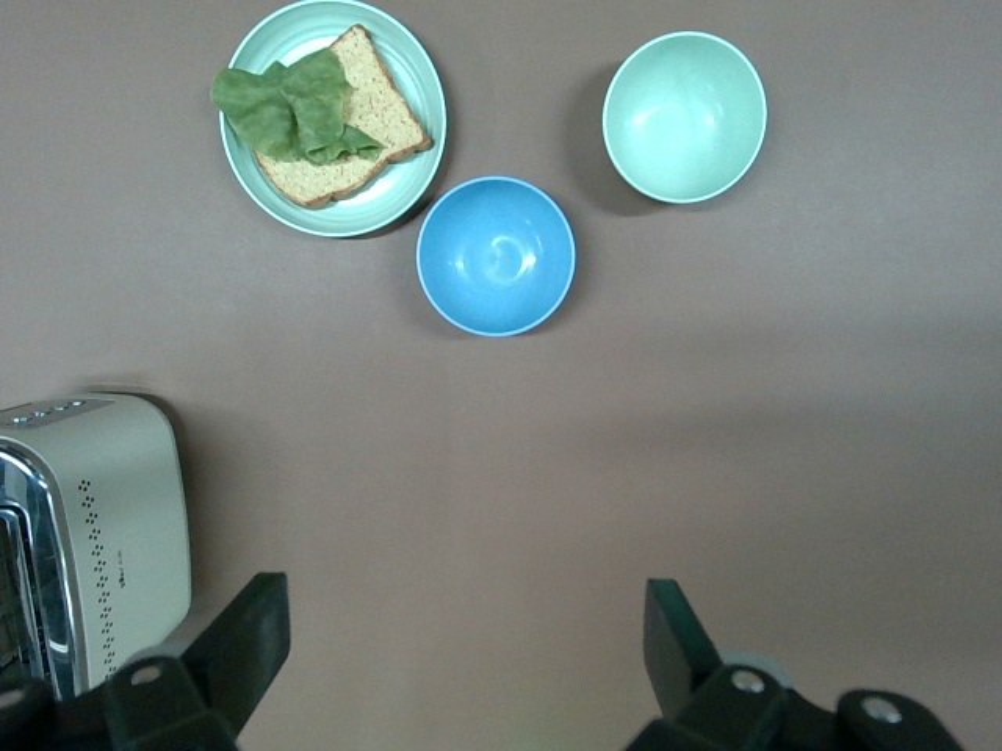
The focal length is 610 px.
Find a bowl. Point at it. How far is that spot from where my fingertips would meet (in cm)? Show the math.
Where the fingertips would meet: pixel (467, 611), depth ≈ 16.4 cm
Bowl: pixel (683, 113), depth ≈ 53.4 cm
Ahead = object depth − fingertip depth = 53.4 − 16.4 = 37.0 cm
Right of the fingertips ≈ 16.7 cm
Down from the fingertips ≈ -30.0 cm
Straight-line distance = √(ahead² + right² + down²) = √(37.0² + 16.7² + (-30.0)²) = 50.5 cm
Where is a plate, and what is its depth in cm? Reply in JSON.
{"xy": [301, 27], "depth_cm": 52.6}
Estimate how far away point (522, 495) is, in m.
0.607
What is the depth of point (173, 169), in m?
0.558
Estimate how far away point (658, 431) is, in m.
0.594
